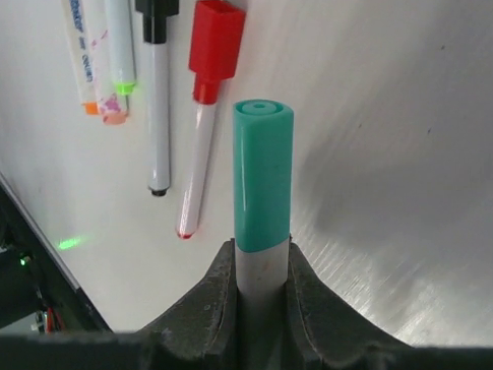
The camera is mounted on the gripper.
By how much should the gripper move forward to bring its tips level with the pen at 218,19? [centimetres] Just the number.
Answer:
5.0
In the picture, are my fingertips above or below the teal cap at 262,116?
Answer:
below
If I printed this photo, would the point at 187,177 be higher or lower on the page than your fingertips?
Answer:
higher
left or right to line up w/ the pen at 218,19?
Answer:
left
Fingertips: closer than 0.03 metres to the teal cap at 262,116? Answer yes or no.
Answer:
no
